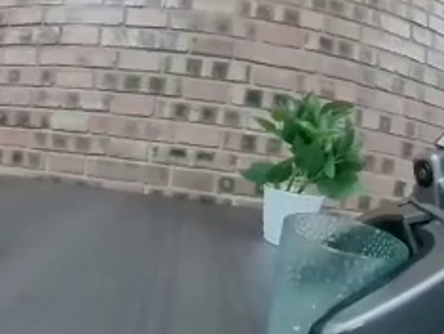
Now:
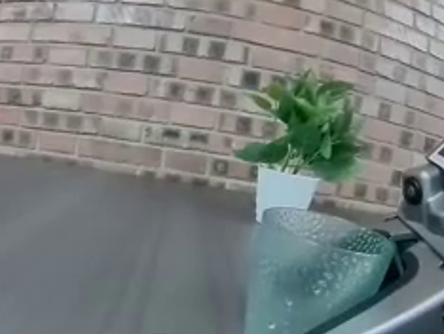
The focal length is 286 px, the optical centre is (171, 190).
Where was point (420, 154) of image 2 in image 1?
hidden
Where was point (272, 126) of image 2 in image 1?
[276, 143]
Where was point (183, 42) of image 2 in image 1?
[186, 63]
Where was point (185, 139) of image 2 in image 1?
[191, 158]
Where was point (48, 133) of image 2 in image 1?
[57, 155]
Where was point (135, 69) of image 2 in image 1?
[141, 90]
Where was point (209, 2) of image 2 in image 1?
[211, 23]
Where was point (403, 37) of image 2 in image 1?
[400, 49]
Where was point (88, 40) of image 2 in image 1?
[94, 63]
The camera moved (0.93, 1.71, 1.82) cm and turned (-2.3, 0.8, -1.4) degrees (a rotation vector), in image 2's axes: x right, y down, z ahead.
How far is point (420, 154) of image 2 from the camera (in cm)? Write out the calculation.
In image 1: hidden, so can't triangulate
Estimated depth ~ 69.9 cm
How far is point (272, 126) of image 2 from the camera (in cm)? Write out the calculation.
In image 1: (276, 143)
Lens distortion: small
With the camera's turn undone = (276, 143) rotated by (2.3, -0.8, 1.4) degrees = (273, 134)
Disparity in y = 134 - 126 = 8 px, too small to triangulate
Estimated depth ~ 71.1 cm
